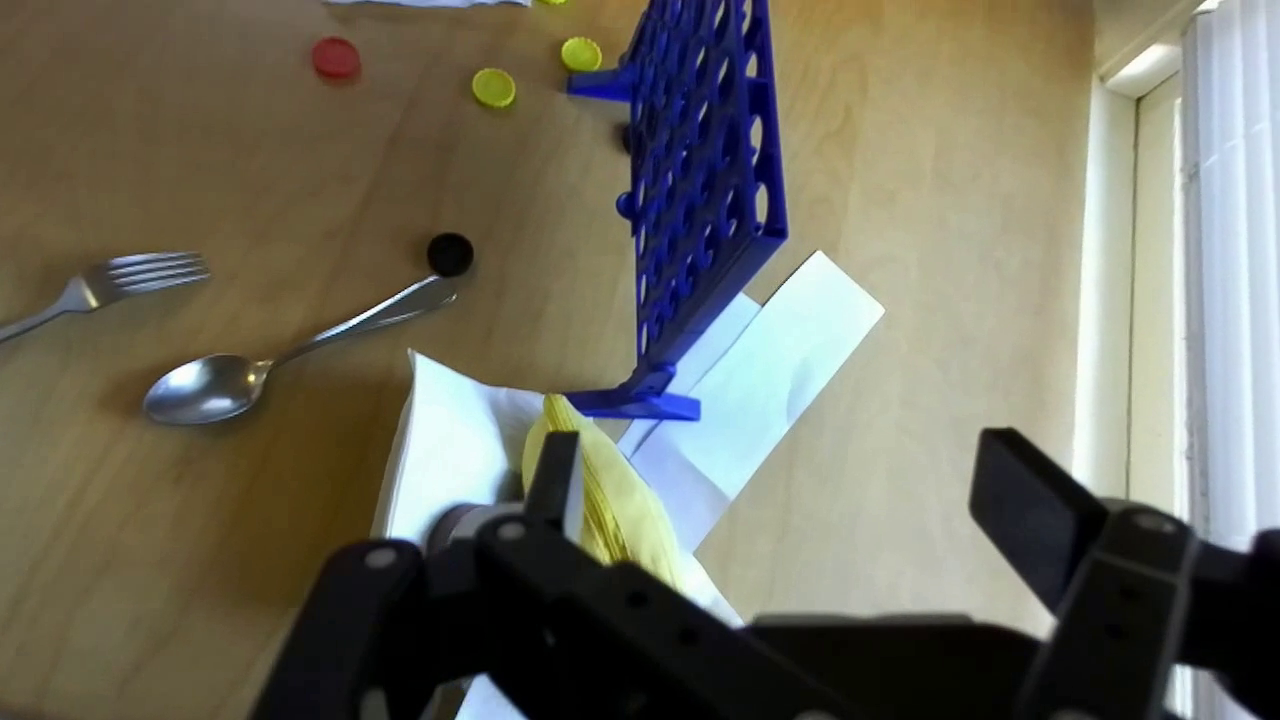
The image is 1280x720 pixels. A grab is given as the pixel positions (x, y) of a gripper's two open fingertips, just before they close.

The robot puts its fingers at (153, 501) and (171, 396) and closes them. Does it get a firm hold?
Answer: No

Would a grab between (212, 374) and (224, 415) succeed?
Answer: No

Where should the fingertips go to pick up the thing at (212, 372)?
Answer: [[203, 352], [233, 438]]

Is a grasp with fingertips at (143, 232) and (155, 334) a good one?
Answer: Yes

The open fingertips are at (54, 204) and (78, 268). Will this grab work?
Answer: No

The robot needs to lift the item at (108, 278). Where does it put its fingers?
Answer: [[97, 253], [151, 326]]

